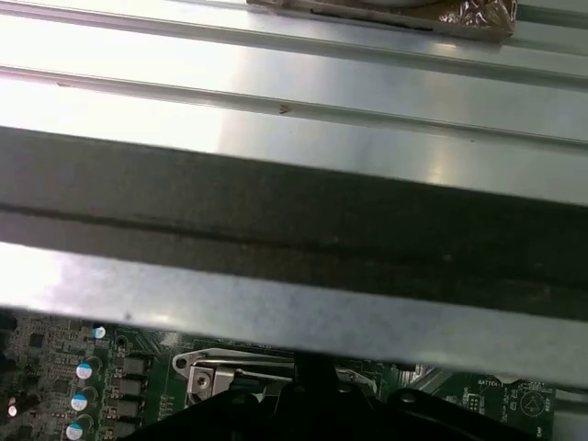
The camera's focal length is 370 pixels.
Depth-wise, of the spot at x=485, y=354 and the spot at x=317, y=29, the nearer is the spot at x=485, y=354.
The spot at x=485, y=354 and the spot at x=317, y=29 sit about 22 cm from each other.
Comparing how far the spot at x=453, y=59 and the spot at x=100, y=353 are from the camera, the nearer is the spot at x=100, y=353.
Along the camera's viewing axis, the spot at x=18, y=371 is 18 cm out.
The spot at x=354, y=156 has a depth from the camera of 22 cm.
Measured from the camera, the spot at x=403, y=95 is 22 cm away.
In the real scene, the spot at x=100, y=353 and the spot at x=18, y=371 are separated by 4 cm, point to point.
